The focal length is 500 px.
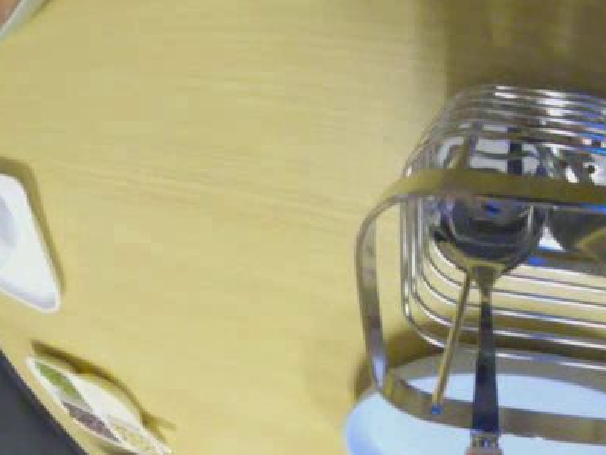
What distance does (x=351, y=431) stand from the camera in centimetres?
27.9

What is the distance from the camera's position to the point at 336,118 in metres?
0.210

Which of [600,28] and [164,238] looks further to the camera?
[164,238]

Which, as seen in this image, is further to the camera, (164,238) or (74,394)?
(74,394)

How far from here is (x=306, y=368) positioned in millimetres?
311

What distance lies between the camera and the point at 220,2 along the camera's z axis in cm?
20.2

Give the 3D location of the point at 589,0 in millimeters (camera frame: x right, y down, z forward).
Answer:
(89, -100, 142)

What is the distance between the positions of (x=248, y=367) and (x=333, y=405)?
0.219 ft

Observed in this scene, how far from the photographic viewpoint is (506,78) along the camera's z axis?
17.1 cm

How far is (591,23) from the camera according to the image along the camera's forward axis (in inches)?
5.74

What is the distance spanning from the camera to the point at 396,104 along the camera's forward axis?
0.196m

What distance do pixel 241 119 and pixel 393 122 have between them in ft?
0.235

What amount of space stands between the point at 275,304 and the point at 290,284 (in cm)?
2.2

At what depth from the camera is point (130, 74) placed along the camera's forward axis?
241 millimetres

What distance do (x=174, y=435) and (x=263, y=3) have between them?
447 mm

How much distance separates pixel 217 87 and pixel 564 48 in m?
0.148

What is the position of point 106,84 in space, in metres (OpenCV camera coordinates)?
(-0.115, -0.092, 0.250)

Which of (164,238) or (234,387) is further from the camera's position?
(234,387)

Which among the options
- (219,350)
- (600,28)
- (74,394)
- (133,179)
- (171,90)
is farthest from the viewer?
(74,394)

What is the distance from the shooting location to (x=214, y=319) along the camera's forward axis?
0.318m

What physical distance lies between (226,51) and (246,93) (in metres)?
0.026

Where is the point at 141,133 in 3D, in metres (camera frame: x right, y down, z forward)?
(-0.091, -0.060, 0.258)

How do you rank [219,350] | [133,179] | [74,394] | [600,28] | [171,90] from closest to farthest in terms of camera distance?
[600,28], [171,90], [133,179], [219,350], [74,394]
